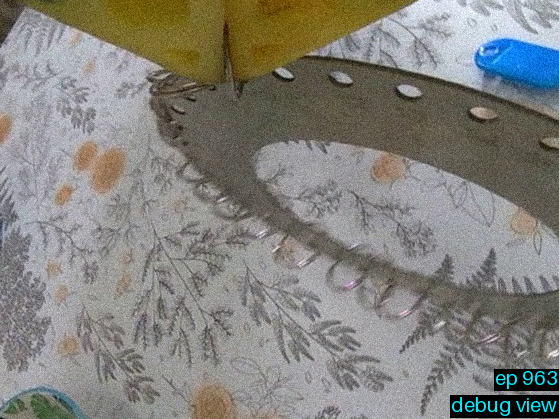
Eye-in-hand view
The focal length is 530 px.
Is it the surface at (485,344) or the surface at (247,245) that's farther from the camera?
the surface at (247,245)
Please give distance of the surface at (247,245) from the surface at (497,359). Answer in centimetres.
14.9cm
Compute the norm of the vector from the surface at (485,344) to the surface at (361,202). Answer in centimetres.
9.5cm
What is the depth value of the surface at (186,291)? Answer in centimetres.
32.4cm
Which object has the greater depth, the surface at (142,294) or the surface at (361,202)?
the surface at (142,294)
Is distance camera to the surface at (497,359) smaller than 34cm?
yes
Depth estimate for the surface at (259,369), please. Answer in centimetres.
27.6cm
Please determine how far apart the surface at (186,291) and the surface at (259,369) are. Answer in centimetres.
7.6cm
